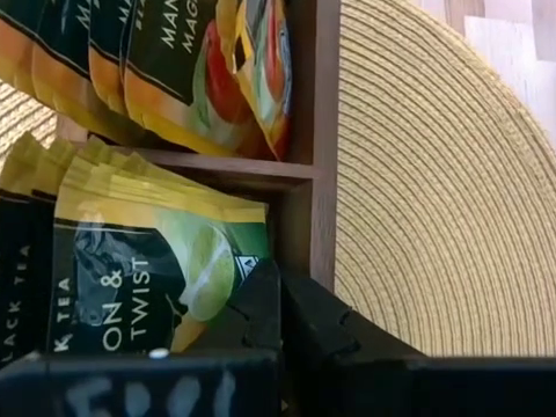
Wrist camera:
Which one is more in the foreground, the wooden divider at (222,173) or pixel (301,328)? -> Pretty sure it's pixel (301,328).
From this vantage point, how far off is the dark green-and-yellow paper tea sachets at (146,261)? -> I'd estimate 8.1 cm.
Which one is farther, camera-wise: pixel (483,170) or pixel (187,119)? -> Pixel (483,170) is the farther one.
